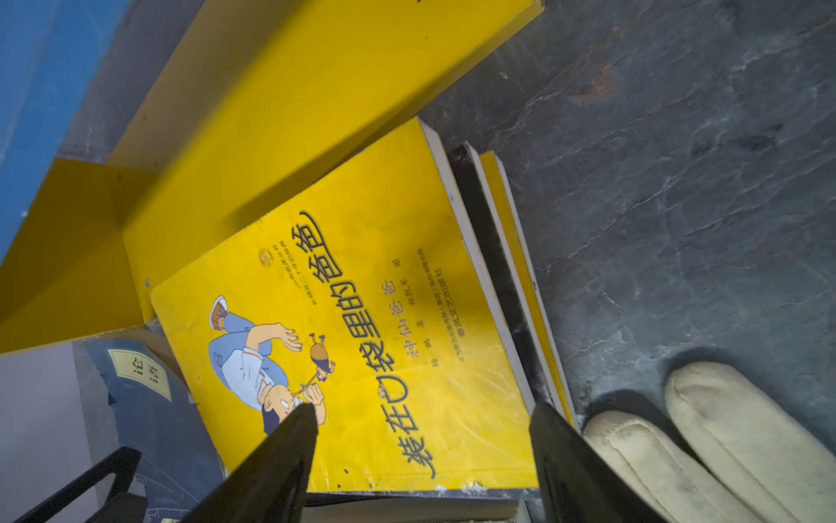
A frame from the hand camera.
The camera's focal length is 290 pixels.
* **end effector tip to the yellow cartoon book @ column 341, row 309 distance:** 64 millimetres
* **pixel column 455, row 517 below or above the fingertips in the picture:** below
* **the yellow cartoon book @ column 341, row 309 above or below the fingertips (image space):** above
